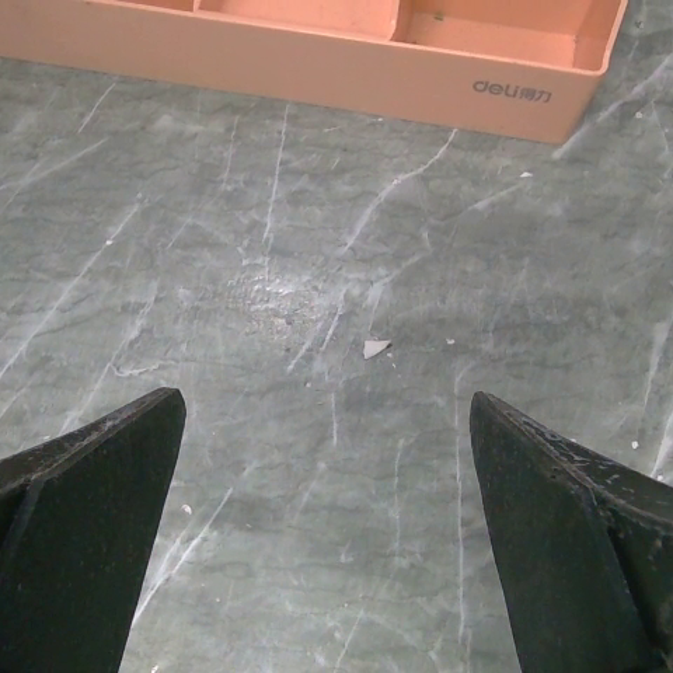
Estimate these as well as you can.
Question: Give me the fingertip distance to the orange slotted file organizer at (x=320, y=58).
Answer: The gap is 6.2 inches.

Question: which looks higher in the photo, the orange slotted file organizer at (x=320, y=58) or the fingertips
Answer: In the photo, the orange slotted file organizer at (x=320, y=58) appears higher than the fingertips.

